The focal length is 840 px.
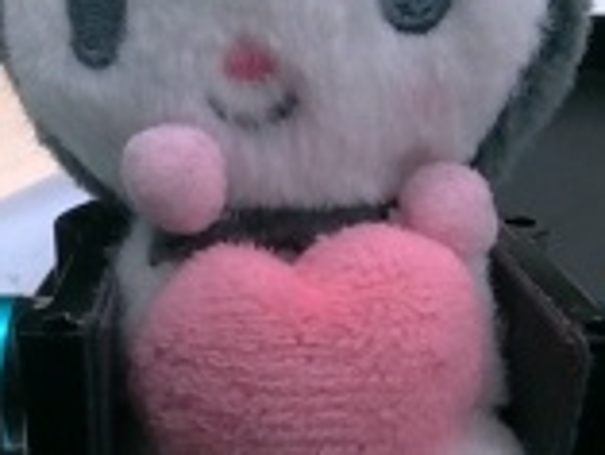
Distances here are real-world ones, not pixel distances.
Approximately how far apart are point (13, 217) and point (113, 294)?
0.785ft

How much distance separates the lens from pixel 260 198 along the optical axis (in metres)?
0.07

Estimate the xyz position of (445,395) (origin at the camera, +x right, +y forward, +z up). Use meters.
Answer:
(0.012, 0.072, -0.014)

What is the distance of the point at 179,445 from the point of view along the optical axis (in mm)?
72

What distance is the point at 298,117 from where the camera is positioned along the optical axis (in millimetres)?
62

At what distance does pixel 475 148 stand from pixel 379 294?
0.01 metres

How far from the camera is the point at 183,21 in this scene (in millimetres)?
60

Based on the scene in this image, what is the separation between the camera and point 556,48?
6.8 centimetres

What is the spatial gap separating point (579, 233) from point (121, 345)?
0.25 metres

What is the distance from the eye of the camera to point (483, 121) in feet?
0.22

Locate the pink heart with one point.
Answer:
[317, 372]

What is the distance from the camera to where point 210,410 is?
0.221 feet

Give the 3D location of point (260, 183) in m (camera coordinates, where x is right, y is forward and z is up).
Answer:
(-0.003, 0.065, 0.003)

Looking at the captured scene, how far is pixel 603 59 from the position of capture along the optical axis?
33.1 centimetres
